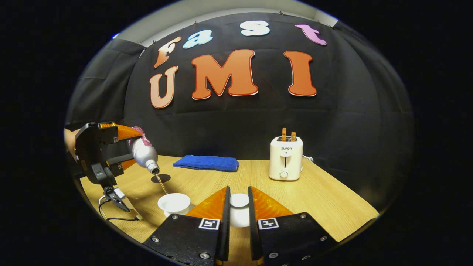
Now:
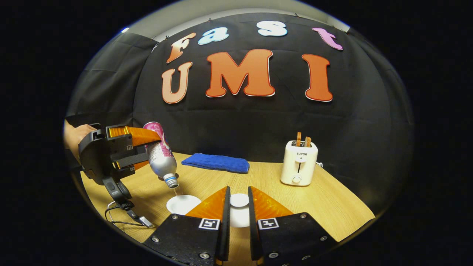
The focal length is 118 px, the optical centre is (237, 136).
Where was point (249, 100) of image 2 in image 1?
[234, 100]
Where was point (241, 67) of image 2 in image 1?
[224, 68]
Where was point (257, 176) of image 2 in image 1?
[246, 173]
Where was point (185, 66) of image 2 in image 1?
[171, 70]
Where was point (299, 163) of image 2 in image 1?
[285, 158]
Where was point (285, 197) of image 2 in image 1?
[274, 192]
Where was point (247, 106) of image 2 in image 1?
[232, 106]
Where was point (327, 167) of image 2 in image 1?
[317, 161]
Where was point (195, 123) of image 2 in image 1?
[183, 126]
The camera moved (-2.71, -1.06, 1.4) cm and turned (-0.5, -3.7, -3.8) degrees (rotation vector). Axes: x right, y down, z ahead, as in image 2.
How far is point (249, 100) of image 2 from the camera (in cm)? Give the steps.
Match in image 1: (234, 100)
Lens distortion: too large to triangulate
Estimated depth ≈ 56.9 cm
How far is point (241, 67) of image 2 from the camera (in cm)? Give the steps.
Match in image 1: (224, 68)
Lens distortion: too large to triangulate
Estimated depth ≈ 53.4 cm
